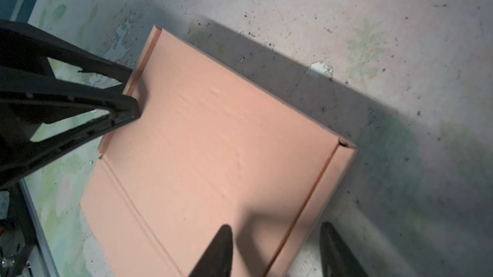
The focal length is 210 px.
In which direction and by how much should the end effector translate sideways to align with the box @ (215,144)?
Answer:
Left 0.029 m.
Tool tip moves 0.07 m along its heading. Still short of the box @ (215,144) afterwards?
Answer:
No.
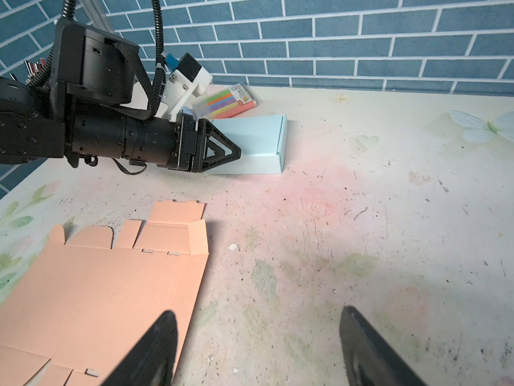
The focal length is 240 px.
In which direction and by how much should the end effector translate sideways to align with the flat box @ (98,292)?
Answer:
Left 0.224 m.
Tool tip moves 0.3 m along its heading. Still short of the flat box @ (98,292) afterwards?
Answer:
No.
